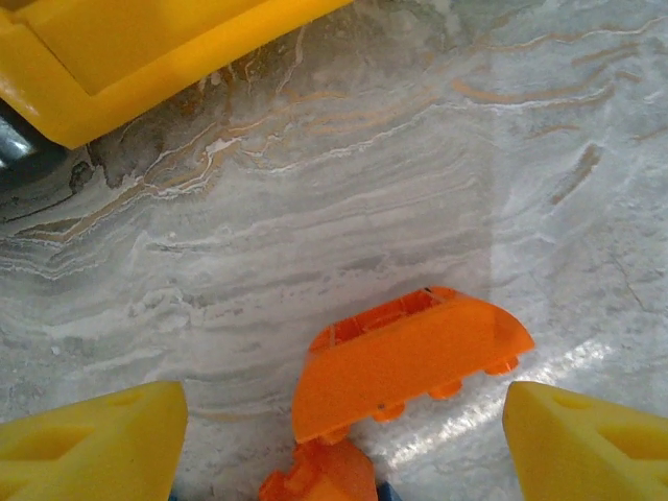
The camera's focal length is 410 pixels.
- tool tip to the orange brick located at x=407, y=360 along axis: 1.0 cm
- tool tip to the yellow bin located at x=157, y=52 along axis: 3.6 cm
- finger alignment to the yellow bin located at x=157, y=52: left 4.4 cm, then up 7.3 cm
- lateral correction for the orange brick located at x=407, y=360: right 1.5 cm
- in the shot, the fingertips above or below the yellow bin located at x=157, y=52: below
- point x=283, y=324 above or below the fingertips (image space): above
